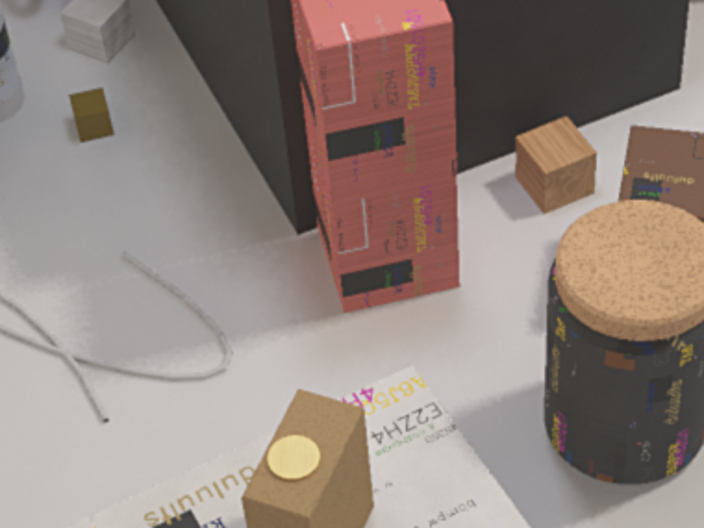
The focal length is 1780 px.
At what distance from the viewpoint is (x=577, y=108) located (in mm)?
1082

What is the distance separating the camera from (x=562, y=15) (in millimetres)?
1020

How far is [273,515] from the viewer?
0.781 meters

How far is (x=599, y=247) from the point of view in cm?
85.4

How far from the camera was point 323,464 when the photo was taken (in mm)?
789

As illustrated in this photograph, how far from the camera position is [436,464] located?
2.902 feet

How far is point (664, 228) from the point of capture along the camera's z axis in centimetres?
85.9

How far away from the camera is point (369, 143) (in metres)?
0.915

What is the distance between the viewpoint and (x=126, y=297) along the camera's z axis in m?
1.029
